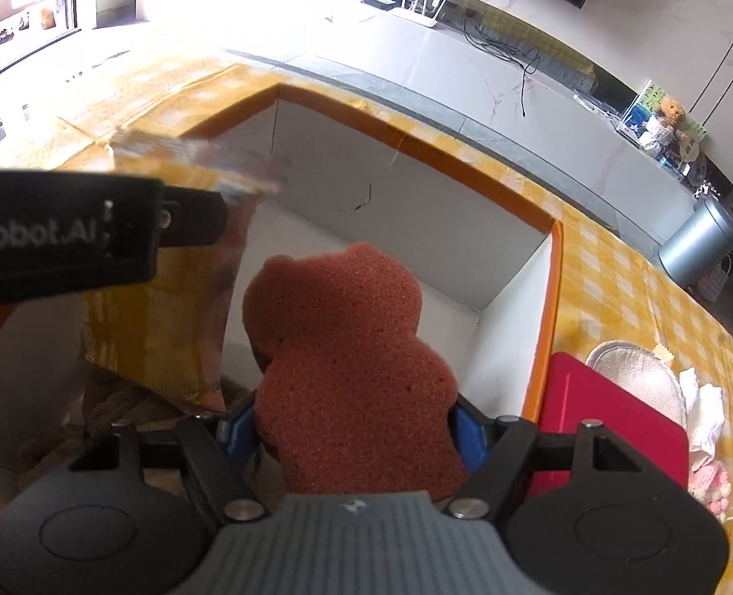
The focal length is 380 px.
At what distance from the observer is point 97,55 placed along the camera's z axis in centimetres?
122.0

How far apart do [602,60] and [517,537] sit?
1866mm

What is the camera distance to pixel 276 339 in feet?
0.397

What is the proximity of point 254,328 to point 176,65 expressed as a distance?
1.751ft

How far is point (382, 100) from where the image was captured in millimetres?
1341

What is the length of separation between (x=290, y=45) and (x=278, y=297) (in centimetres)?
180.7

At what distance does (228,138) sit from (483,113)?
1.487 m

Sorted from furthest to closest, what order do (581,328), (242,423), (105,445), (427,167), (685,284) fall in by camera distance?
1. (685,284)
2. (581,328)
3. (427,167)
4. (242,423)
5. (105,445)

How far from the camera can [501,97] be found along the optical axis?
4.378 ft

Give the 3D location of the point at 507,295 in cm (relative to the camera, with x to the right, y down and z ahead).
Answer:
(9.7, -0.1, 25.4)

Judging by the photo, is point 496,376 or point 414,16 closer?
point 496,376

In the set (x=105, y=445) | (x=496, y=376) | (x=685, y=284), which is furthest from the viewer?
(x=685, y=284)

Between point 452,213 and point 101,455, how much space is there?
233 millimetres

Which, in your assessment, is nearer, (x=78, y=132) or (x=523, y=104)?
(x=78, y=132)

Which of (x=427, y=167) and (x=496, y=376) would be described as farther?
(x=427, y=167)

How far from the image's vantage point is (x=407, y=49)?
1330 mm

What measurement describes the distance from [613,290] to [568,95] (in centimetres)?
131.4

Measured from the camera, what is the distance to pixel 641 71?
3.701 ft

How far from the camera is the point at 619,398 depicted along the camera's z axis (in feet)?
0.488

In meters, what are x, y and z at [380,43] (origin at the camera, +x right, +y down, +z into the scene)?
(0.062, -1.060, 1.347)

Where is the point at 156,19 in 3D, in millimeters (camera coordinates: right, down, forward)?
(-1172, -1589, 1496)

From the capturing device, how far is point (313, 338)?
0.121 m

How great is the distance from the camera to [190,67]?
441mm
